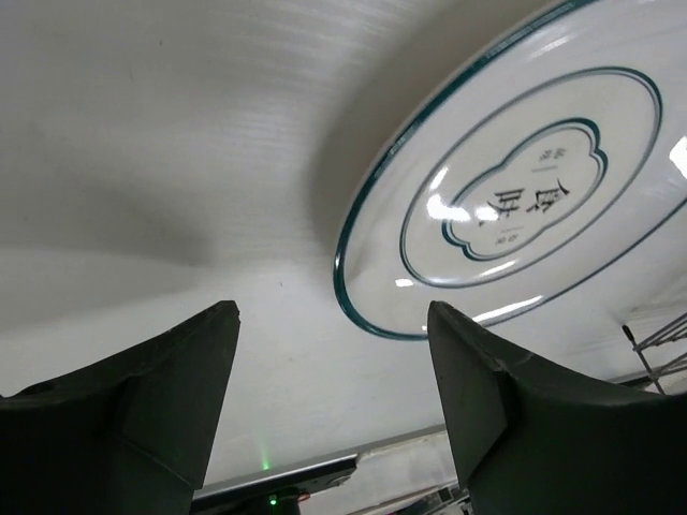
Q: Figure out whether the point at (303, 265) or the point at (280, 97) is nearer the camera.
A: The point at (280, 97)
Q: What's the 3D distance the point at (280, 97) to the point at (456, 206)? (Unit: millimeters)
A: 85 mm
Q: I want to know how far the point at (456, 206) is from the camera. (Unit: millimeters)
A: 165 mm
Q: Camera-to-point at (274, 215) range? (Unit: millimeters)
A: 143 mm
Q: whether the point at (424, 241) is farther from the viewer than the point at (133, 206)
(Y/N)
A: Y
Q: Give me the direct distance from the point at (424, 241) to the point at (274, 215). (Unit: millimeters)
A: 67 mm
